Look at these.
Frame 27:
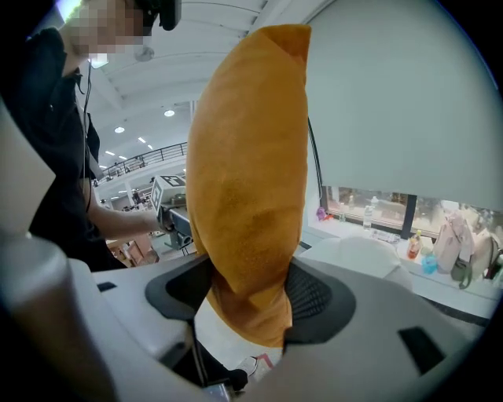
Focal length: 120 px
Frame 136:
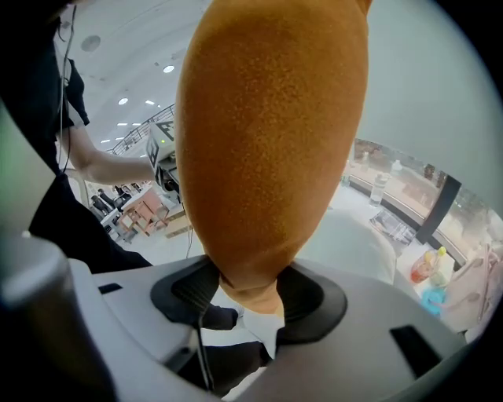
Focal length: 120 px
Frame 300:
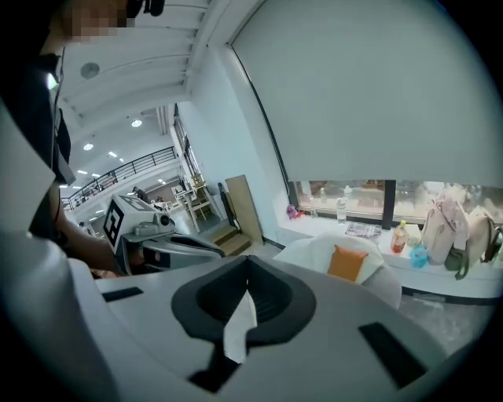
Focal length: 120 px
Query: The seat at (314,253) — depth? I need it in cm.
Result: 72.4
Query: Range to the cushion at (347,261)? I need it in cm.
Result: 48.5
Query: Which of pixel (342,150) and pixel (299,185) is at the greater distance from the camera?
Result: pixel (299,185)
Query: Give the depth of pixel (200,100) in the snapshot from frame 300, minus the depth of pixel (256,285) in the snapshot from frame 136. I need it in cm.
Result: 142.9
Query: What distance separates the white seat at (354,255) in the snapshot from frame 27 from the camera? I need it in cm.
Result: 64.3
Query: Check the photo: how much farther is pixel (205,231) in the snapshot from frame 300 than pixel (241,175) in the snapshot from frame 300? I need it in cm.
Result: 60.2
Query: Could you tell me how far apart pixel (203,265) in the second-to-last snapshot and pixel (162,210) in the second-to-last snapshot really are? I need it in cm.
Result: 259.0
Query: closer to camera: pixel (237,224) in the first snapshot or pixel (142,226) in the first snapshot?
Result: pixel (237,224) in the first snapshot
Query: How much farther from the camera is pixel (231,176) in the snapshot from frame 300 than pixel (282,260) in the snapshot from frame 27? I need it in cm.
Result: 160.0
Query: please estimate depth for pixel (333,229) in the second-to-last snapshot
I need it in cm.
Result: 53.5
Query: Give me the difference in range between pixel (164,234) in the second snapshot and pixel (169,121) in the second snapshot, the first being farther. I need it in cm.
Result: 143.4
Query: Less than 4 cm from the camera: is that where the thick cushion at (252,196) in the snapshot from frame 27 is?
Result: no
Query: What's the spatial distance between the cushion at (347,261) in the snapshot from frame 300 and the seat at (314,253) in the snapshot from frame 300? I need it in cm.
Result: 25.6
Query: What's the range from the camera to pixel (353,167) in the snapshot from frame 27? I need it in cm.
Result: 86.8
